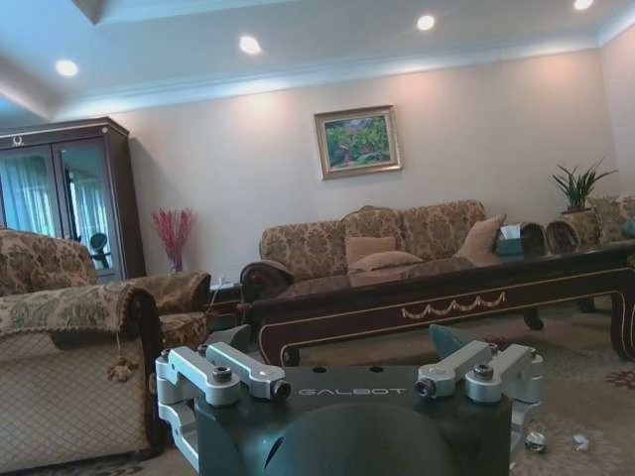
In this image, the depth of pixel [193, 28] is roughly 3.02 m.
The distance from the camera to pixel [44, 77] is 3.40 m.
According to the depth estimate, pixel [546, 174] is 3.91 m from the camera.
